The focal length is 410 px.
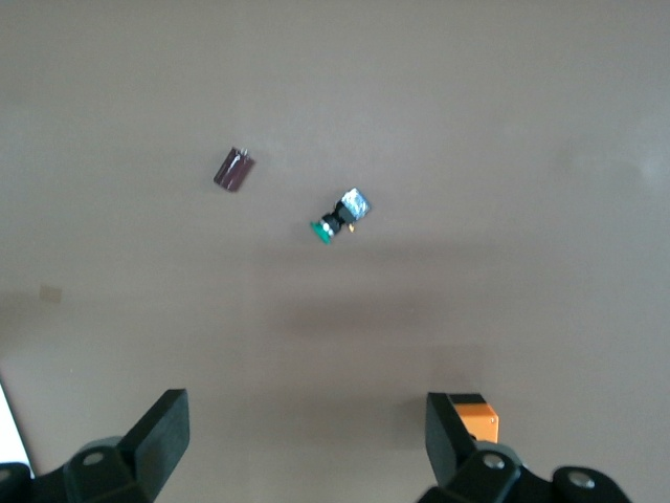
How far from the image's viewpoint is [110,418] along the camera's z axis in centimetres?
59.8

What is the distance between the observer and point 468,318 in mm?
577

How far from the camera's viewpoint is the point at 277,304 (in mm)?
572

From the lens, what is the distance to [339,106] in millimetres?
530

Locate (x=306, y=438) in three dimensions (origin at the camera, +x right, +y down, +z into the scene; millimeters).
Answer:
(-47, 278, 605)

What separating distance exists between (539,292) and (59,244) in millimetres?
676

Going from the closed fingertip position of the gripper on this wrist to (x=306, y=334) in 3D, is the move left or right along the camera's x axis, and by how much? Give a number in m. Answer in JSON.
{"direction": "left", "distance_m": 0.034}

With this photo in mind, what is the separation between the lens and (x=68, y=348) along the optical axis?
580 millimetres

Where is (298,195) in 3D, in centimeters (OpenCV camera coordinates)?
(-5.2, -7.8, 54.8)

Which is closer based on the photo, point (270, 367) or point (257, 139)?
point (257, 139)

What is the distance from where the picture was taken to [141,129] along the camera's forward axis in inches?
20.97

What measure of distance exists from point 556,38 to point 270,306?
1.702ft

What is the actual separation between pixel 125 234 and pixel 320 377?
13.42 inches

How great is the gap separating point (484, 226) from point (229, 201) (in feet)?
1.146

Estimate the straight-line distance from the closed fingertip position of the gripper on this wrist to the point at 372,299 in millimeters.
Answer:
412

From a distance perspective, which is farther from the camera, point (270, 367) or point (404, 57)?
point (270, 367)

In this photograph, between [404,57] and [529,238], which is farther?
[529,238]

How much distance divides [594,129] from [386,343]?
1.323 ft

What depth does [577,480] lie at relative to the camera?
9.5 cm

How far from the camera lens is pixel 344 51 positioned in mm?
519

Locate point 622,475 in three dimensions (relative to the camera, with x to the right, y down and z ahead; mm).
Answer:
(437, 341, 617)

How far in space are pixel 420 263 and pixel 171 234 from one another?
1.135 ft

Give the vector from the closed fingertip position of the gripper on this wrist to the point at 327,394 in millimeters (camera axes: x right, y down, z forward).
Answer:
(-5, 148, 430)

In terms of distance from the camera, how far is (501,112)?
53.2 cm

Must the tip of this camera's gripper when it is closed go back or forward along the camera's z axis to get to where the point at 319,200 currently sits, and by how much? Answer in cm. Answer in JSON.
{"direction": "forward", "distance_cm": 38.5}
